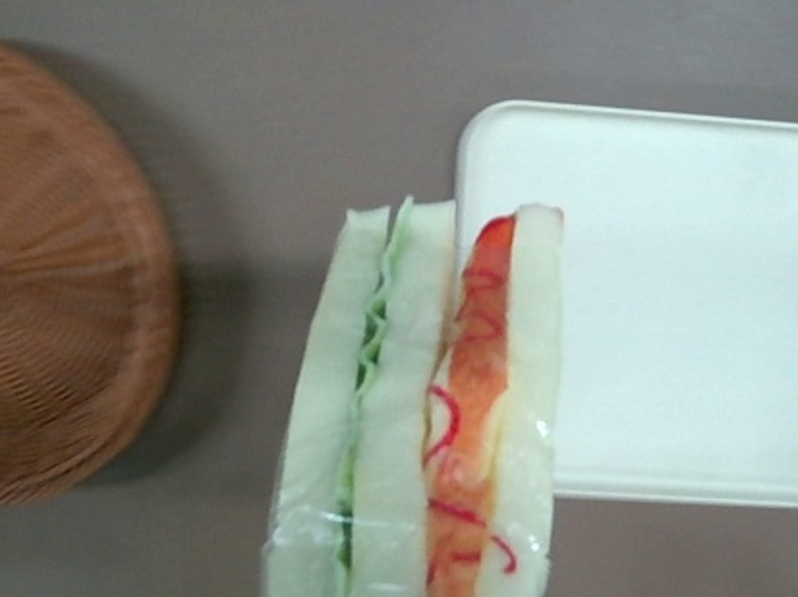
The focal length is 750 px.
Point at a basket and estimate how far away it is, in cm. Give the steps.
Location: (6, 255)
Edges: (29, 60), (29, 499)
Size in pixels = 499 − 60 = 439 px
True size ≈ 26.7 cm
Distance = focal length × true size / size in pixels = 750 × 26.7 / 439 = 45.6 cm
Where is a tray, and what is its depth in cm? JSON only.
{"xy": [758, 306], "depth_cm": 51.2}
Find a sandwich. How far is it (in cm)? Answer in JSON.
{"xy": [422, 516], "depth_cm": 12.8}
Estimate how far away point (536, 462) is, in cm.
14.1
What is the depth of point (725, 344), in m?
0.520
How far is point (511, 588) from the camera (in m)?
0.126
